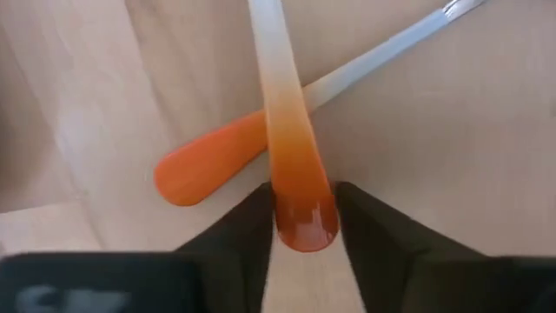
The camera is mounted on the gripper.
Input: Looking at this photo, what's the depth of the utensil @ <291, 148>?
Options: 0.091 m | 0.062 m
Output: 0.091 m
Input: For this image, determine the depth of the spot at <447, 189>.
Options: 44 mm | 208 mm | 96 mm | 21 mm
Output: 96 mm
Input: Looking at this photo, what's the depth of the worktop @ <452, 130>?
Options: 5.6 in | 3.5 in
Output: 3.5 in
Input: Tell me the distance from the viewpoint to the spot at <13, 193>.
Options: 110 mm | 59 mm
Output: 110 mm
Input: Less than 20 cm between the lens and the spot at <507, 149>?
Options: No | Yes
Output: Yes
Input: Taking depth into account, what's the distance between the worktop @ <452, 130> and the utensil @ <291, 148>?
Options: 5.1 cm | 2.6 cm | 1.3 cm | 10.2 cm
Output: 5.1 cm
